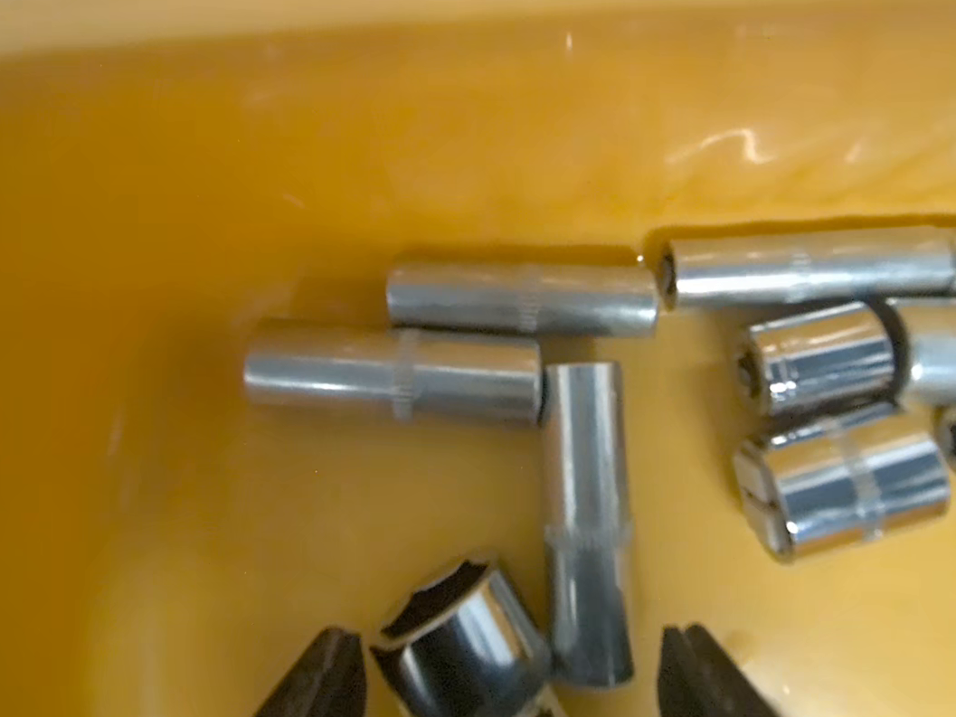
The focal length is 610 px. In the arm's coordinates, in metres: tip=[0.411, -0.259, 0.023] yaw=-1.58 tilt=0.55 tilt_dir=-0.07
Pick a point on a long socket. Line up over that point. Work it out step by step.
Long socket: at (402, 372)
Going straight down, the gripper lands at: (509, 652)
Gap right in the image ≈ -0.017 m
Gap up in the image ≈ 0.041 m
Image right, in the arm's axes = (cos(yaw), sin(yaw)) = (cos(-1.58), sin(-1.58)) = (-0.009, -1.000)
Image up, in the arm's axes = (-sin(yaw), cos(yaw)) = (1.000, -0.009)
Move = gap right × image right + gap up × image up = -0.017 × (-0.009, -1.000) + 0.041 × (1.000, -0.009) = (0.041, 0.017) m
Target = tip + move = (0.411, -0.259) + (0.041, 0.017) = (0.452, -0.242) m
Length of the move = √(0.041² + 0.017²) = 0.044 m
Lined up already (within 0.02 m)? 0.044 ≥ 0.02, so no
